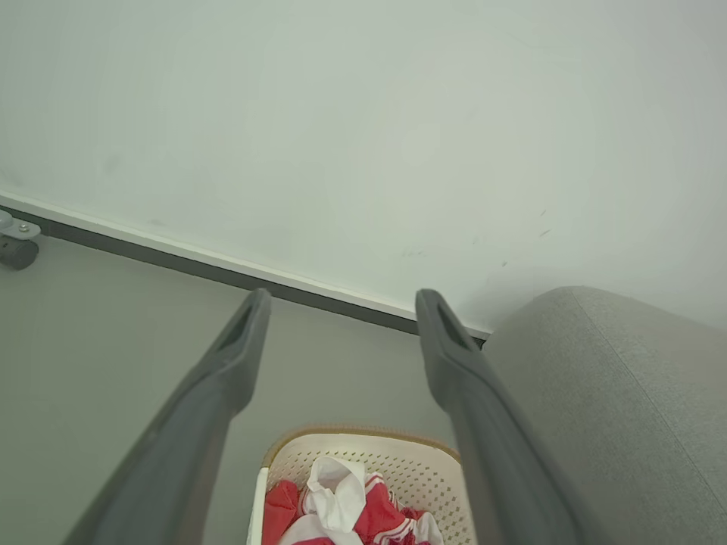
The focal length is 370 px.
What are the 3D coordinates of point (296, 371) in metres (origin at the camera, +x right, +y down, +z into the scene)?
(-0.124, 0.184, 0.664)

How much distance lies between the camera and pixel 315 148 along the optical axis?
24.02 inches

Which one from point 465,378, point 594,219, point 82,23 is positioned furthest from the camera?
point 594,219

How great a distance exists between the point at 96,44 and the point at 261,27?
0.794 feet

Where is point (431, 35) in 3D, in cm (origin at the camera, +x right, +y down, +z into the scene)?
(9.8, -34.1, 53.6)

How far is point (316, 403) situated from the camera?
0.630m

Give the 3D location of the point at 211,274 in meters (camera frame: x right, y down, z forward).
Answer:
(-0.310, 0.003, 0.728)

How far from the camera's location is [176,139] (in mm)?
581

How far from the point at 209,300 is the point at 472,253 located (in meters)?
0.536

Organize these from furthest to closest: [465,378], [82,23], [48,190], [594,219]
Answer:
[594,219] > [48,190] > [82,23] > [465,378]

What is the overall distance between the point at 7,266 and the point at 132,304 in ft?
0.697

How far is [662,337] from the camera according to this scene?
56.6cm

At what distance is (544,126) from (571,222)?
0.685 feet

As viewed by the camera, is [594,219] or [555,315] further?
[594,219]

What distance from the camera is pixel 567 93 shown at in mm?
595

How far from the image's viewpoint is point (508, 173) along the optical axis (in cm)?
66.4

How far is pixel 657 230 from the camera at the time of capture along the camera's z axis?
757 millimetres

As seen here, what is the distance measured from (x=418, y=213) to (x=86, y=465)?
25.18 inches

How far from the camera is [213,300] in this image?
70.5cm

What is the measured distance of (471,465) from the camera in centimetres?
7.0

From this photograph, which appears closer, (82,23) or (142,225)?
(82,23)

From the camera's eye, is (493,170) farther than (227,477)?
Yes

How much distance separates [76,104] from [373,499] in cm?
73.4
